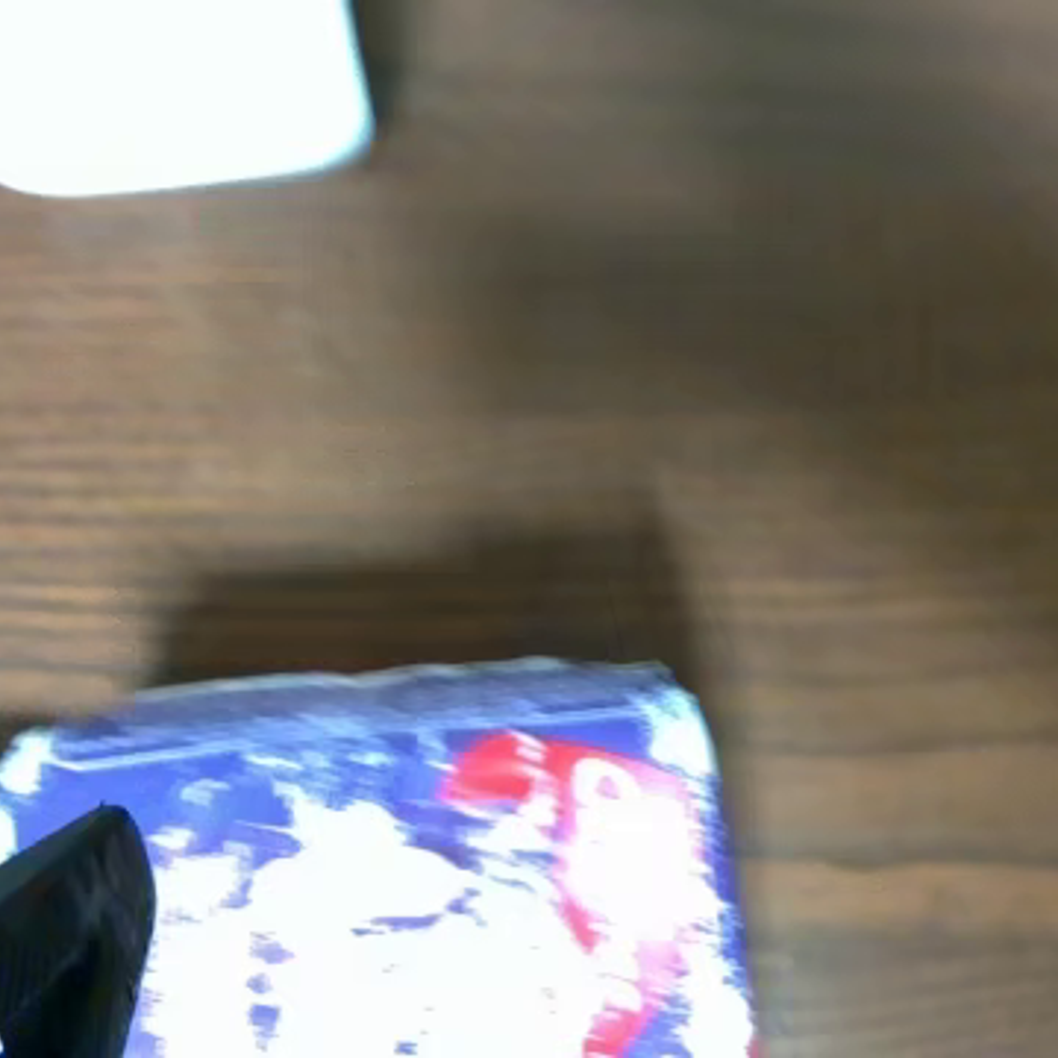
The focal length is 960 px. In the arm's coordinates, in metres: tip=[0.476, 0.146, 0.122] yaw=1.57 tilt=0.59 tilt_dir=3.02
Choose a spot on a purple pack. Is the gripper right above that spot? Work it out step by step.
Purple pack: pixel (433, 833)
Going straight down, the gripper lands at: (565, 794)
Offset right in the image ≈ -0.021 m
Offset up in the image ≈ -0.007 m
Image right, in the arm's axes = (cos(yaw), sin(yaw)) = (cos(1.57), sin(1.57)) = (0.001, 1.000)
Image up, in the arm's axes = (-sin(yaw), cos(yaw)) = (-1.000, 0.001)
Move = offset right * image right + offset up * image up = -0.021 * (0.001, 1.000) + (-0.007) * (-1.000, 0.001) = (0.007, -0.021) m
Target = tip + move = (0.476, 0.146) + (0.007, -0.021) = (0.483, 0.125) m
Length of the move = sqrt(0.007^2 + (-0.021)^2) = 0.022 m
Lined up (within 0.02 m)? 0.022 >= 0.02, so no
